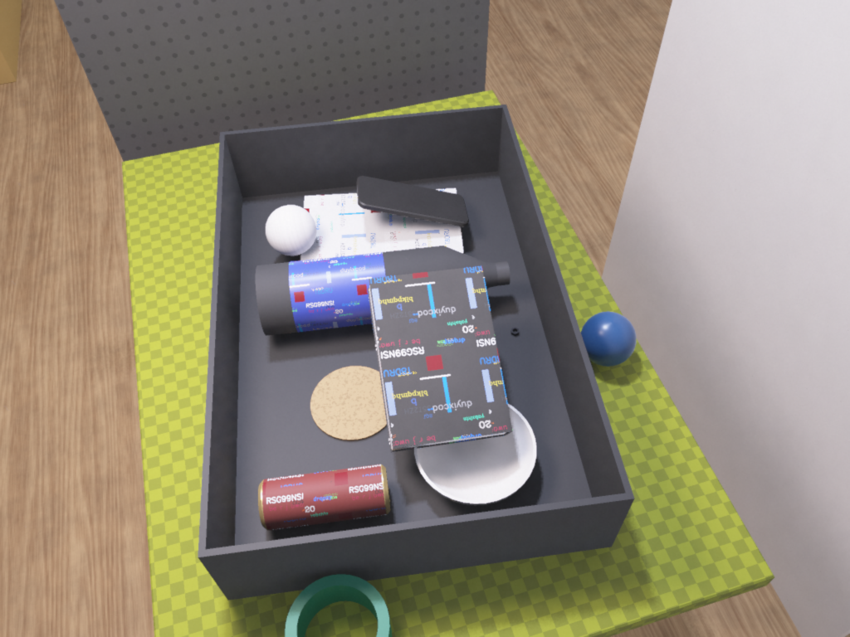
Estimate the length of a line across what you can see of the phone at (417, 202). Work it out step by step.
Actual size ≈ 15.2 cm
Endpoints: (357, 191), (465, 211)
Apparent size = sqrt((465 - 357)^2 + (211 - 191)^2) = 110 px
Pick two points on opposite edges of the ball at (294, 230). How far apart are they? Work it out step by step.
Actual size ≈ 6.4 cm
Endpoints: (266, 230), (315, 230)
Apparent size = 315 - 266 = 49 px
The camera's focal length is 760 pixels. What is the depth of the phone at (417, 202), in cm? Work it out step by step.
Distance from the camera = focal length * actual size / apparent size = 760 * 15.2 / 110 = 105.0 cm
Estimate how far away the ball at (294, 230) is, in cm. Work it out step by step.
Distance from the camera = focal length * actual size / apparent size = 760 * 6.4 / 49 = 99.3 cm
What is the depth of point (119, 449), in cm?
159.1
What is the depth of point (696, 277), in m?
1.397
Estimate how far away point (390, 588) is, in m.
0.772
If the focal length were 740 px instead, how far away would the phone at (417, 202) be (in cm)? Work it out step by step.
Distance from the camera = focal length * actual size / apparent size = 740 * 15.2 / 110 = 102.3 cm
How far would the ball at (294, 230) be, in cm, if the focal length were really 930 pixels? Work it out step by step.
Distance from the camera = focal length * actual size / apparent size = 930 * 6.4 / 49 = 121.5 cm
